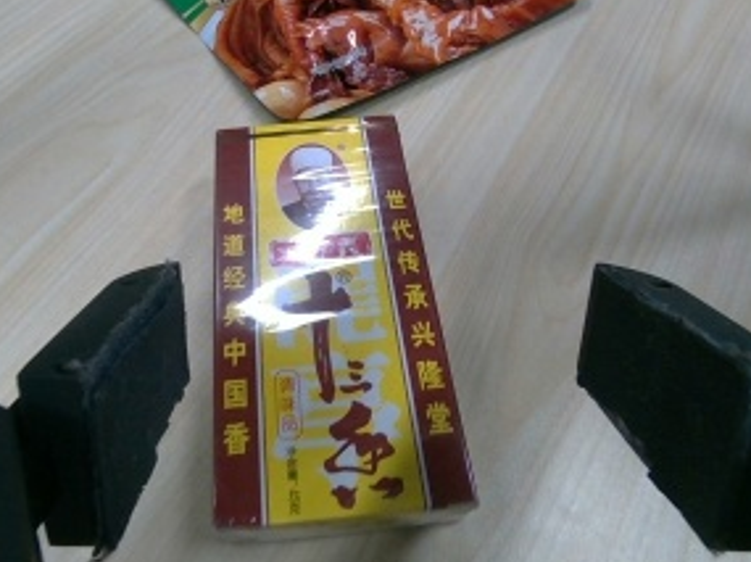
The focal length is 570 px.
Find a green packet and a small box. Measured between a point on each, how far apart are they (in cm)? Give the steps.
Green packet: at (328, 22), depth ≈ 22.9 cm
Small box: at (341, 444), depth ≈ 13.0 cm
Gap across the image ≈ 13.8 cm
Depth gap = 22.9 − 13.0 = 9.9 cm
Distance = √(gap across the image² + depth gap²) = √(13.8² + 9.9²) = 17.0 cm
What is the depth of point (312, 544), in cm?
14.2
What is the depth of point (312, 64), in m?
0.22
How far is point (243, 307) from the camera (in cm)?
14.9
